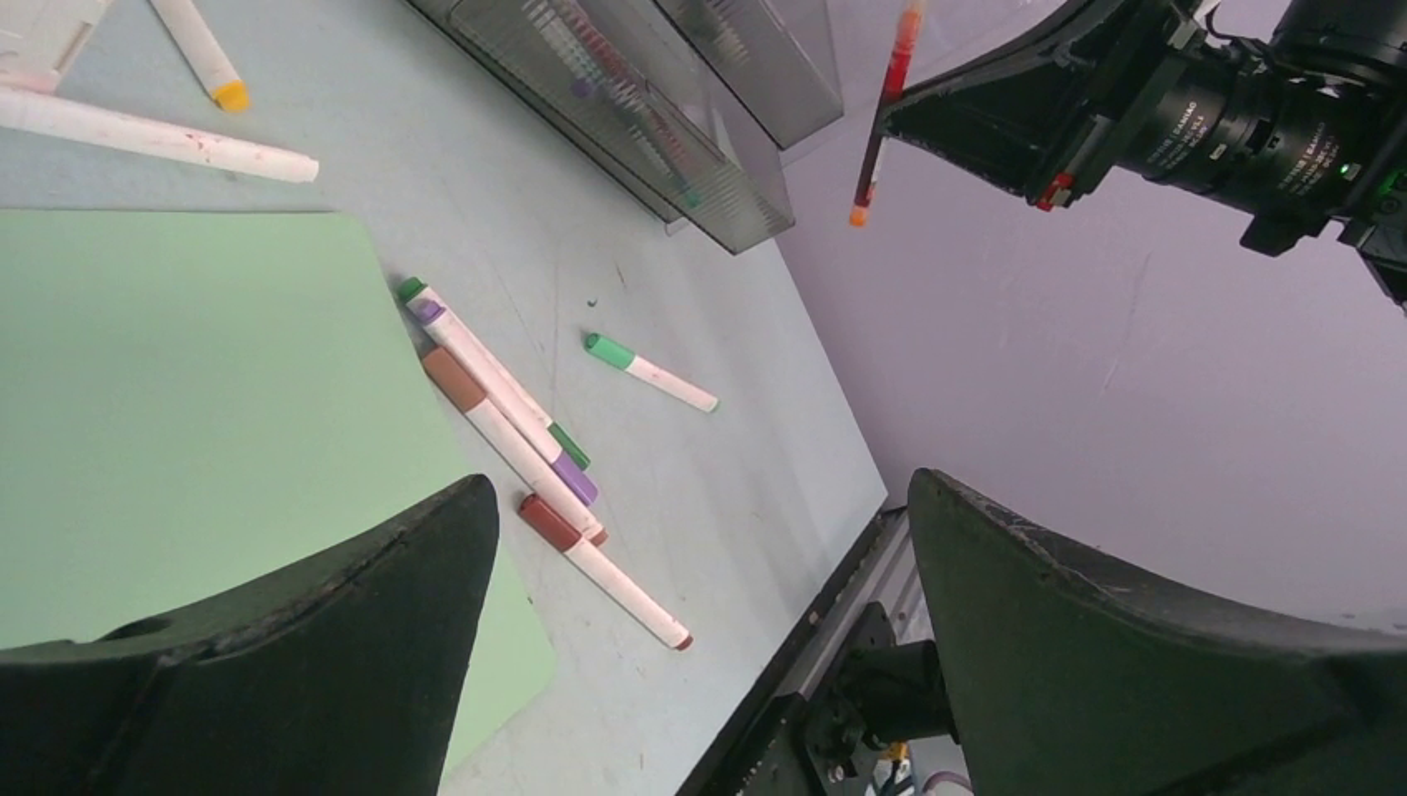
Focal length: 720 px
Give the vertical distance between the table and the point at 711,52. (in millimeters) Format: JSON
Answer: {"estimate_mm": 116}
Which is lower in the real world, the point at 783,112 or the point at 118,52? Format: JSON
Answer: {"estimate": "point at 118,52"}
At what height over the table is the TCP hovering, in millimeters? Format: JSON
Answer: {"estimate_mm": 165}
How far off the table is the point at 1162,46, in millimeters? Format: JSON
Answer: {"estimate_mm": 308}
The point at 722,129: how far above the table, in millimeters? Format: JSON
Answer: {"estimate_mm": 90}
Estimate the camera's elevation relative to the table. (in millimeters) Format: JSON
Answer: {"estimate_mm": 244}
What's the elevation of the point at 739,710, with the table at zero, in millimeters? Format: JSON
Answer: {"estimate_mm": 0}
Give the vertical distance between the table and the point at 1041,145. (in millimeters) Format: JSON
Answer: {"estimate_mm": 254}
